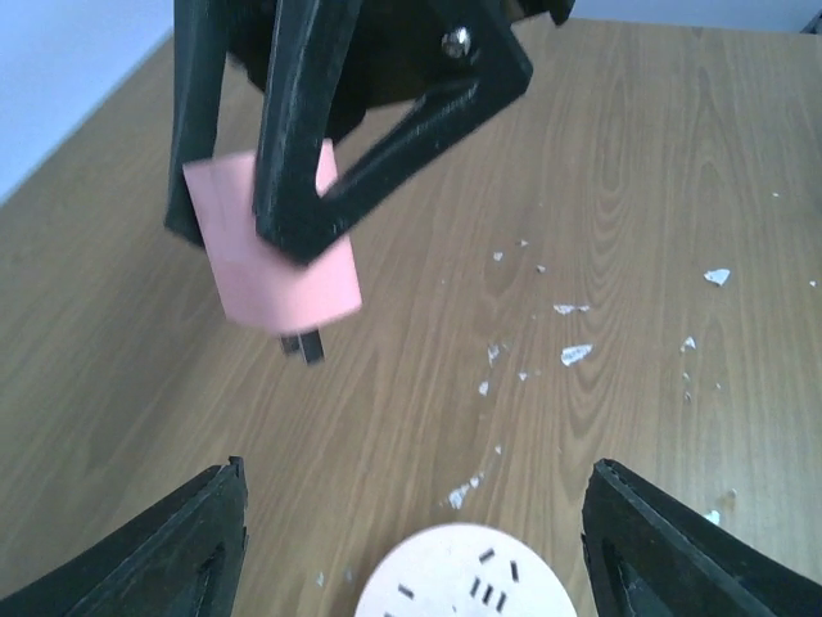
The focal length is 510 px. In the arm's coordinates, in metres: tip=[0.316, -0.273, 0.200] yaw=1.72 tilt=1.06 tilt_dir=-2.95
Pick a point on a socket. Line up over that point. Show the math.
Socket: pixel (460, 568)
Going straight down, the gripper lands at: (441, 593)
Gap right in the image ~ 0.010 m
Gap up in the image ~ 0.010 m
Image right, in the arm's axes = (cos(yaw), sin(yaw)) = (cos(1.72), sin(1.72)) = (-0.149, 0.989)
Image up, in the arm's axes = (-sin(yaw), cos(yaw)) = (-0.989, -0.149)
Move = gap right * image right + gap up * image up = 0.010 * (-0.149, 0.989) + 0.010 * (-0.989, -0.149) = (-0.011, 0.008) m
Target = tip + move = (0.316, -0.273) + (-0.011, 0.008) = (0.305, -0.265) m
Length of the move = sqrt((-0.011)**2 + 0.008**2) = 0.014 m
Lined up to begin with (within 0.02 m)? 0.014 < 0.02, so yes
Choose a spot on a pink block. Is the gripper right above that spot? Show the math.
Pink block: pixel (278, 296)
Going straight down, the gripper lands at: (441, 593)
Gap right in the image ~ -0.031 m
Gap up in the image ~ 0.046 m
Image right, in the arm's axes = (cos(yaw), sin(yaw)) = (cos(1.72), sin(1.72)) = (-0.149, 0.989)
Image up, in the arm's axes = (-sin(yaw), cos(yaw)) = (-0.989, -0.149)
Move = gap right * image right + gap up * image up = -0.031 * (-0.149, 0.989) + 0.046 * (-0.989, -0.149) = (-0.041, -0.038) m
Target = tip + move = (0.316, -0.273) + (-0.041, -0.038) = (0.275, -0.311) m
Length of the move = sqrt((-0.041)**2 + (-0.038)**2) = 0.056 m
Lined up (within 0.02 m)? 0.056 >= 0.02, so no
